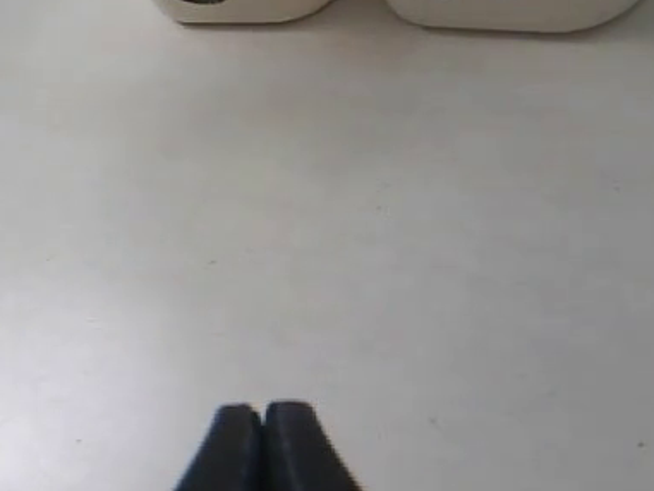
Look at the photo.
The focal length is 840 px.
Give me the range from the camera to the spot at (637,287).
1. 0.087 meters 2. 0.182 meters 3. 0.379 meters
3
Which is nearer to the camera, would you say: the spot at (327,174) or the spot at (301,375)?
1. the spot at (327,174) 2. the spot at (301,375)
2
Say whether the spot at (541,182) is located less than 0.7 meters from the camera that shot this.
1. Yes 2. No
1
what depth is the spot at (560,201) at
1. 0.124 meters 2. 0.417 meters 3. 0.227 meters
2
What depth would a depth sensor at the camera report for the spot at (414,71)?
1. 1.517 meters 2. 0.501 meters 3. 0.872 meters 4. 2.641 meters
2
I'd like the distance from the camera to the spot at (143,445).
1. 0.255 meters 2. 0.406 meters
2
